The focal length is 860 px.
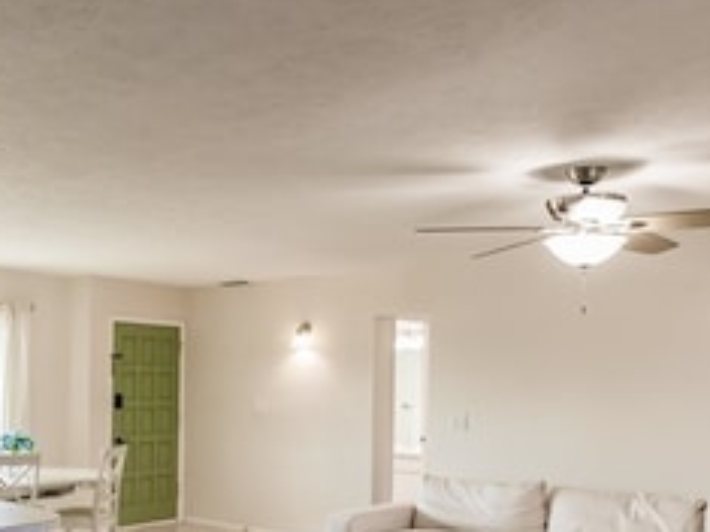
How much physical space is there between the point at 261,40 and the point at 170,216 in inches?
99.2

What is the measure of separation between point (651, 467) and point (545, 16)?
4.02 m

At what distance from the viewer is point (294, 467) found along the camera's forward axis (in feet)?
25.7

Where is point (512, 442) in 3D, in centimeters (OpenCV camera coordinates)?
(106, 127, 623)

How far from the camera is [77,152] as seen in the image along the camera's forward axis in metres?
3.54

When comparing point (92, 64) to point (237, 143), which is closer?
point (92, 64)

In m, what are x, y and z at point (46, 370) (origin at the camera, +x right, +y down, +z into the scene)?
(-2.83, 0.94, 7.40)

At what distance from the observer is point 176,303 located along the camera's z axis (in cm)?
852

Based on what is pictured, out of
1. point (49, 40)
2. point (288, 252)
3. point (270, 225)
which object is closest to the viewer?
point (49, 40)

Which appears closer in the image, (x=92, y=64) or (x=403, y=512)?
(x=92, y=64)

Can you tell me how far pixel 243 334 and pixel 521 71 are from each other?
5.81 m

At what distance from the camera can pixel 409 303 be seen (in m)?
7.32

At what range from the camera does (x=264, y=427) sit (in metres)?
8.04

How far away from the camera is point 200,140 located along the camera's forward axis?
135 inches

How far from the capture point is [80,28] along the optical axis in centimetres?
235

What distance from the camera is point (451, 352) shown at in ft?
21.5

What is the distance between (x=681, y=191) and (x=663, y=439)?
185 centimetres

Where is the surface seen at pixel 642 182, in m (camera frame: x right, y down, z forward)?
(1.26, -0.35, 4.34)

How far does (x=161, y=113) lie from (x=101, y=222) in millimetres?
2111

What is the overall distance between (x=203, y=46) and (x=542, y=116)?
131 cm

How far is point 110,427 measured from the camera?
761 centimetres

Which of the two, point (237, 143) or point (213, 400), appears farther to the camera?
point (213, 400)

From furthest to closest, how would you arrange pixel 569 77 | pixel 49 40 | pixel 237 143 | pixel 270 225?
pixel 270 225, pixel 237 143, pixel 569 77, pixel 49 40
